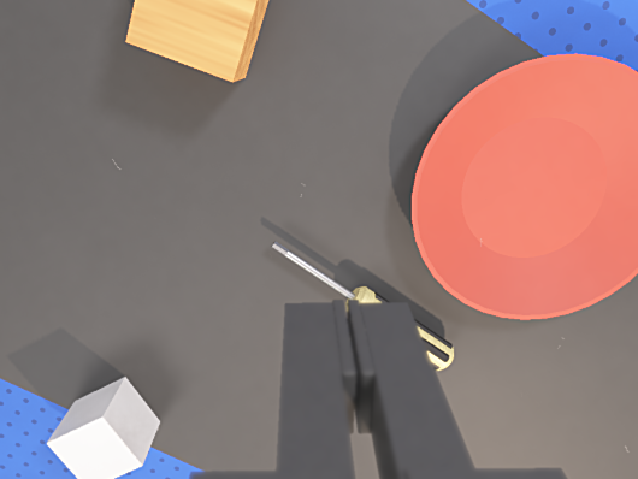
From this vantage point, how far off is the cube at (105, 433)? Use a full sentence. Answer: The depth at the cube at (105, 433) is 32.3 centimetres.
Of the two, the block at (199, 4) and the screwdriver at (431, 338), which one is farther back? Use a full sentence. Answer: Given the block at (199, 4) and the screwdriver at (431, 338), the farther one from the lens is the screwdriver.
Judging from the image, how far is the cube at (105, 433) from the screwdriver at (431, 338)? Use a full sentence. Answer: The 3D distance between the cube at (105, 433) and the screwdriver at (431, 338) comes to 21.9 centimetres.
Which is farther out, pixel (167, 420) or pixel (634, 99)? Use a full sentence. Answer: Between pixel (167, 420) and pixel (634, 99), the one lying at greater depth is pixel (167, 420).
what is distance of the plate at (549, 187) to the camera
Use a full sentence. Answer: The estimated depth of the plate at (549, 187) from the camera is 31.7 centimetres.
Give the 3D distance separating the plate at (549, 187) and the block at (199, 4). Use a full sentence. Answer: The estimated distance from the block at (199, 4) to the plate at (549, 187) is 22.3 centimetres.
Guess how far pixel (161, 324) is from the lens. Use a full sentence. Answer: Relative to the camera, pixel (161, 324) sits at a depth of 34.7 centimetres.
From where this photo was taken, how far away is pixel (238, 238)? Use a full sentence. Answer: The distance between the lens and pixel (238, 238) is 32.8 centimetres.
